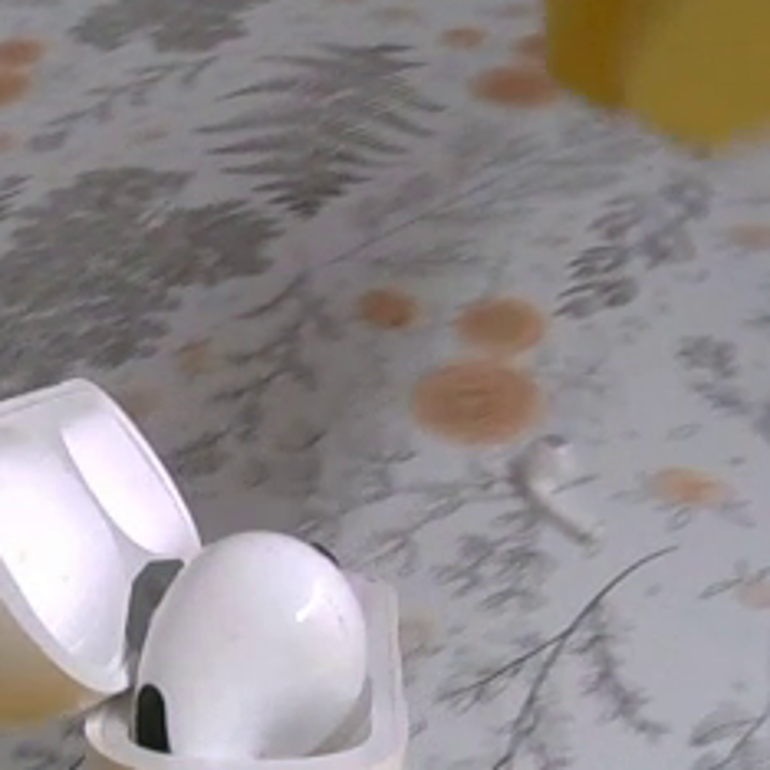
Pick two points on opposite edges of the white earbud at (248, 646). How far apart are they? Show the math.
True span ≈ 1.4 cm
Edges: (147, 640), (364, 653)
Span in the image = √((364 − 147)² + (653 − 640)²) = 217 px
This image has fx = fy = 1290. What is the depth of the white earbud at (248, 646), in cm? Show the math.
Depth = focal length × true span ÷ span in the image = 1290 × 1.4 ÷ 217 = 8.3 cm
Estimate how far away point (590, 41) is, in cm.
17.7
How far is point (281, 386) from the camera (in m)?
0.406
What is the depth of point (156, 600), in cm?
9.5
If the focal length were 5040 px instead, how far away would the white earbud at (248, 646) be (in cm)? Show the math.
Depth = focal length × true span ÷ span in the image = 5040 × 1.4 ÷ 217 = 32.5 cm
